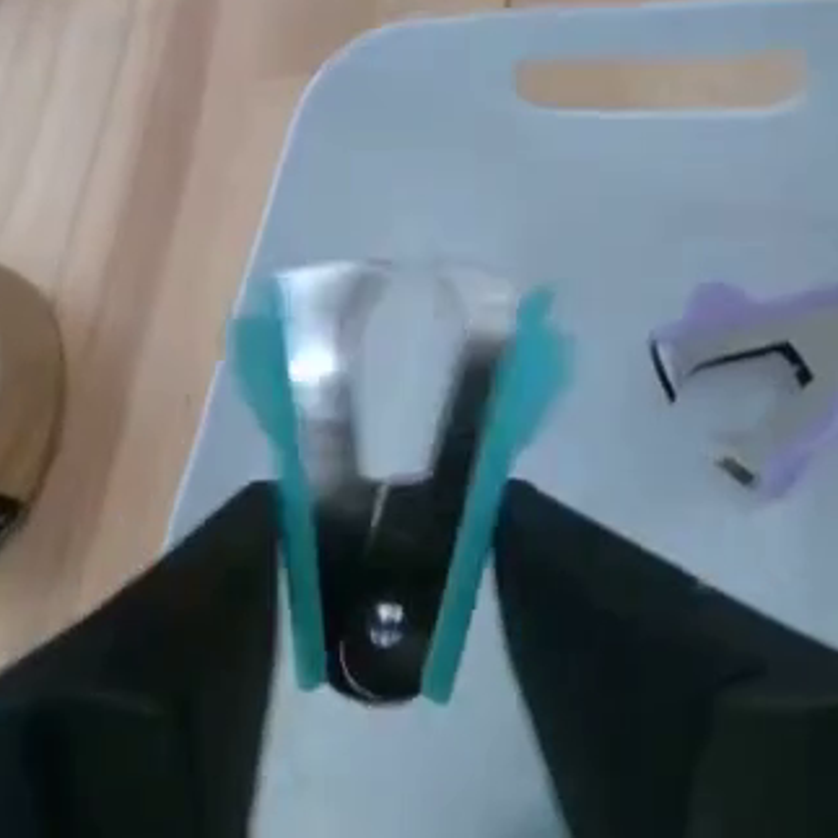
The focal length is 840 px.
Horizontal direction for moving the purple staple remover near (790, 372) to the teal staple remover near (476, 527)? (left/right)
left
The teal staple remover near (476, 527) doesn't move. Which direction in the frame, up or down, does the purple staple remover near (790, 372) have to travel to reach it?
down
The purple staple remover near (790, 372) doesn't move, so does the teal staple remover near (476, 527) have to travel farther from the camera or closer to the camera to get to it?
farther
